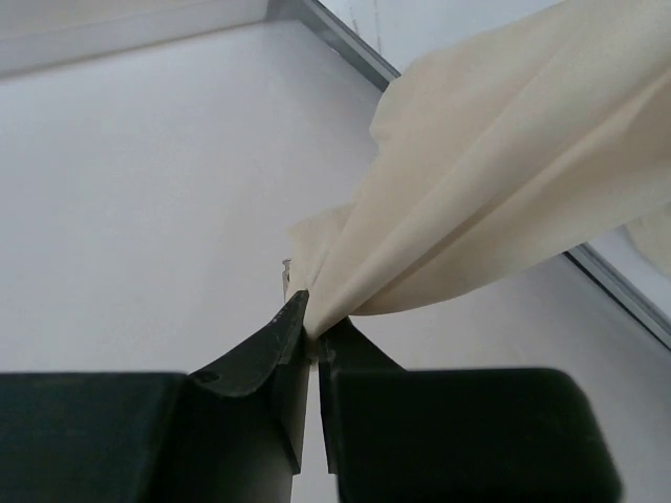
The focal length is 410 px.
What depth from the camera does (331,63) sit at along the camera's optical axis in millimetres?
517

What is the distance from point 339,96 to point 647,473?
1.581 feet

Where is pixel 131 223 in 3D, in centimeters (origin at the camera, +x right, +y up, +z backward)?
(-15.7, 2.7, -32.6)

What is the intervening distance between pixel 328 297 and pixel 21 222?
29.5 centimetres

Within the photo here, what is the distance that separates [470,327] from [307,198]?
0.19 metres

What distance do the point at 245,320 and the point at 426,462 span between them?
0.963ft

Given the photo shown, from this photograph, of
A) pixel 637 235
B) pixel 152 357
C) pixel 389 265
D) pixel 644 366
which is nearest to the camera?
pixel 389 265

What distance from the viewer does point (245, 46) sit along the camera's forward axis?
1.622ft

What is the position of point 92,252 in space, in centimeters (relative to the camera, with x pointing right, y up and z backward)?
(-17.6, 0.4, -30.4)

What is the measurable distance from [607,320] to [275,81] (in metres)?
0.45

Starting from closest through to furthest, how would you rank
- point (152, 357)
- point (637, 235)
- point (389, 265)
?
point (389, 265), point (152, 357), point (637, 235)

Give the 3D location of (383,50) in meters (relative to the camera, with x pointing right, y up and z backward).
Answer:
(0.058, 0.216, -0.424)

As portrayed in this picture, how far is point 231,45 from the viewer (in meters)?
0.49

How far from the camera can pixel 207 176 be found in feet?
1.23

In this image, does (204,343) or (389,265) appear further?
(204,343)

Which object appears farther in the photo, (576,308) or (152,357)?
(576,308)

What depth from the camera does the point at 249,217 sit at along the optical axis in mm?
364

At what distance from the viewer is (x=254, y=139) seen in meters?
0.42

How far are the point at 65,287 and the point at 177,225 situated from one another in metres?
0.09

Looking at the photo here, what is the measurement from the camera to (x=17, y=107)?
13.80 inches

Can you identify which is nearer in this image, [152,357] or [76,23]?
[152,357]

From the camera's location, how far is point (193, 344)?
0.954 ft

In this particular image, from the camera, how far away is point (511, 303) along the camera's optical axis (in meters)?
0.40
